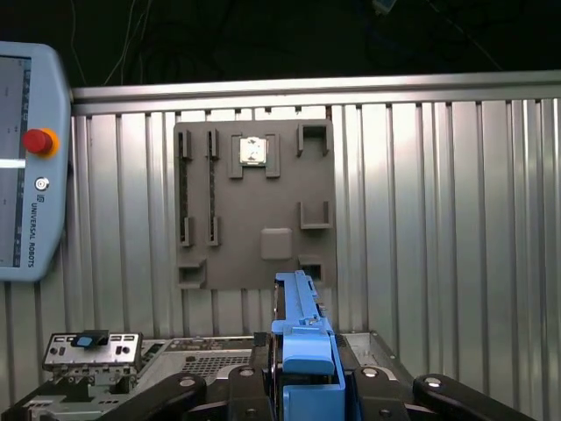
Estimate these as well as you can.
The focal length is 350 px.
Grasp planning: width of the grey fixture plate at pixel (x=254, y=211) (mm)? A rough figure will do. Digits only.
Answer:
195
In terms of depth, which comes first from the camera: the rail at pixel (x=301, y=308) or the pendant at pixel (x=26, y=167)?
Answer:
rail
